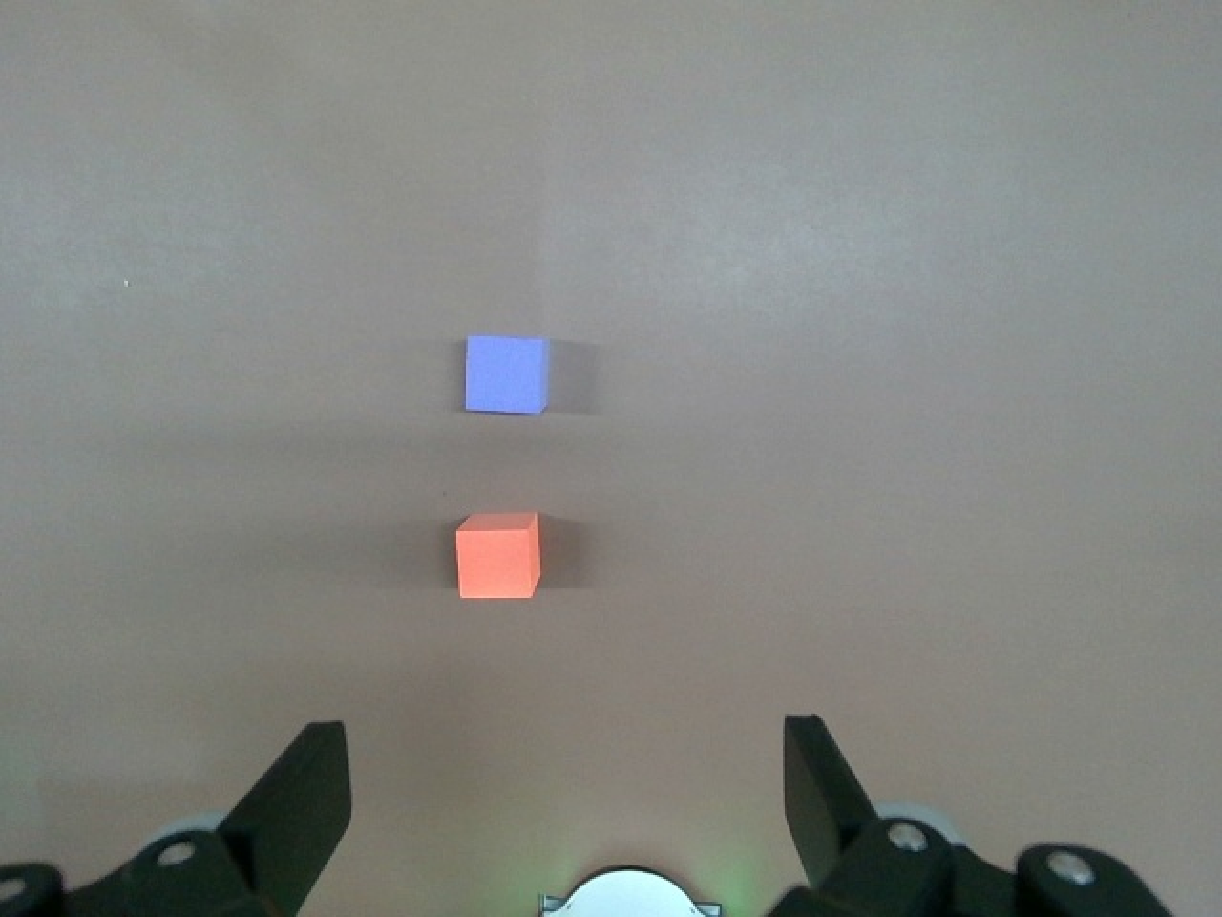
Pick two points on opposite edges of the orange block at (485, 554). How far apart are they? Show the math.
Actual span ≈ 7.0 cm
Edges: (457, 554), (539, 554)
Span in pixels = 539 - 457 = 82 px
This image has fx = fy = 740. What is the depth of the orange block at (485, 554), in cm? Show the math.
Distance = focal length * actual span / span in pixels = 740 * 7.0 / 82 = 63.2 cm
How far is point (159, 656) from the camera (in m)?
0.720
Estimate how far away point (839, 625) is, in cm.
68.8
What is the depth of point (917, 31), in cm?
58.7
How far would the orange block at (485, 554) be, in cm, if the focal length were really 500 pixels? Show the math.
Distance = focal length * actual span / span in pixels = 500 * 7.0 / 82 = 42.7 cm
